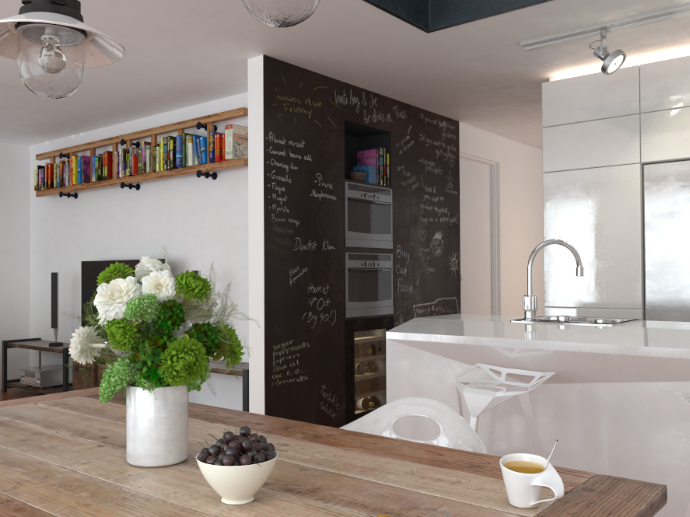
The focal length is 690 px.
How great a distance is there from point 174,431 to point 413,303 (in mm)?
4219

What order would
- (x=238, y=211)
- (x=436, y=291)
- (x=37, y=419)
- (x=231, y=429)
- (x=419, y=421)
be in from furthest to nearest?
(x=436, y=291), (x=238, y=211), (x=419, y=421), (x=37, y=419), (x=231, y=429)

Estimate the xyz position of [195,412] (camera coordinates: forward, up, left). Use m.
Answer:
(2.01, -0.45, 0.44)

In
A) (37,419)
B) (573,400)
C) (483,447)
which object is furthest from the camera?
(573,400)

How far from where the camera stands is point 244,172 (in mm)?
5164

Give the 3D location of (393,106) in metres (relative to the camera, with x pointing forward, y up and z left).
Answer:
(5.39, 1.18, -0.38)

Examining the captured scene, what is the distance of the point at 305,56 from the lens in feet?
14.2

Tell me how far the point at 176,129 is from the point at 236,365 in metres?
1.94

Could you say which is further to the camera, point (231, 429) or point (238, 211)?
point (238, 211)

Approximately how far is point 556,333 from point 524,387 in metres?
0.34

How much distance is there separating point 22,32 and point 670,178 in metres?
3.76

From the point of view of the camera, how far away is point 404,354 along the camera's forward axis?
124 inches

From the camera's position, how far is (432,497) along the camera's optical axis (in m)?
1.24

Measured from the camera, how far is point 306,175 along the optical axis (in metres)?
4.58

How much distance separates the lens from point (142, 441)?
1.43 m

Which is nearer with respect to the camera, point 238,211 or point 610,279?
point 610,279

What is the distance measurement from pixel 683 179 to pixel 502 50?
1.34 metres

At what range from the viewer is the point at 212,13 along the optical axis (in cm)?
361

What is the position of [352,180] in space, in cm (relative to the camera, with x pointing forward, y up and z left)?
(497, 56, -6)

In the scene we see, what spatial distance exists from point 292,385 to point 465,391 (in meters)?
1.99

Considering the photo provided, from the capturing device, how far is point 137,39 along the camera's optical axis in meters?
3.99

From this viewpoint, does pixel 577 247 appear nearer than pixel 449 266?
Yes

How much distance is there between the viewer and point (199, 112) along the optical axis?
18.0ft
